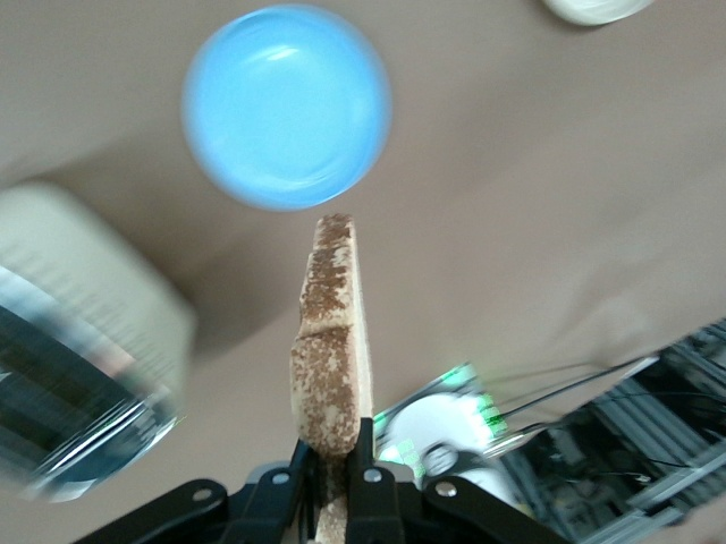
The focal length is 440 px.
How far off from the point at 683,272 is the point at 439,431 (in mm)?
496

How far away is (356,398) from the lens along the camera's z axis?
0.432 ft

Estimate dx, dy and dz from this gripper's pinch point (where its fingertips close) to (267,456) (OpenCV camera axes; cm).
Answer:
(-14.7, 22.1, 52.6)

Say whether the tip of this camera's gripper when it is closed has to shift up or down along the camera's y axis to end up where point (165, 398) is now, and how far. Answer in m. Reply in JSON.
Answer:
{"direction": "down", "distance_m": 0.049}

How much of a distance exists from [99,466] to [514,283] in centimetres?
56.1

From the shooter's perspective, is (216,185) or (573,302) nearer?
(216,185)

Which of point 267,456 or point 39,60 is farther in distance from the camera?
point 267,456

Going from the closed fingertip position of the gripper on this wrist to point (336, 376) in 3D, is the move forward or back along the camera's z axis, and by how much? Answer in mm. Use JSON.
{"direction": "back", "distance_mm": 34}

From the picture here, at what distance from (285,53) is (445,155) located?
221mm

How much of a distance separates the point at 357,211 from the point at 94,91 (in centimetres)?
30.0

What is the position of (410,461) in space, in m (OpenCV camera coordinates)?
(0.066, 0.283, 0.669)

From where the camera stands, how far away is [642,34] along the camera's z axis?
0.54 metres

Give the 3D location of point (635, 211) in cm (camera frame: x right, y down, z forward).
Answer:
(40.5, -9.9, 65.6)

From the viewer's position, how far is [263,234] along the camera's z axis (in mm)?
531

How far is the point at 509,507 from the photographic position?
102mm

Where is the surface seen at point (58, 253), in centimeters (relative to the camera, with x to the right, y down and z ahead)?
(-26.9, -2.0, 38.0)

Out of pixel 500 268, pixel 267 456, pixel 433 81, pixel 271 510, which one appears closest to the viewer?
pixel 271 510

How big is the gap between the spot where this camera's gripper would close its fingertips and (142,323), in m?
0.33

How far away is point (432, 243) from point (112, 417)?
1.359ft

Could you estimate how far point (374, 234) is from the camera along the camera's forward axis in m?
0.57

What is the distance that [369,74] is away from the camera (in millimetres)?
467

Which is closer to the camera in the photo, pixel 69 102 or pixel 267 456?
pixel 69 102

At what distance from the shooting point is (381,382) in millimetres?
682

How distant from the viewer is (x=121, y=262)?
460 millimetres

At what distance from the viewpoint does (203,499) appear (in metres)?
0.11

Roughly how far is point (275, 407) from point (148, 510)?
57.1 centimetres

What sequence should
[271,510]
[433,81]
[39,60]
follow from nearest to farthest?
[271,510]
[39,60]
[433,81]
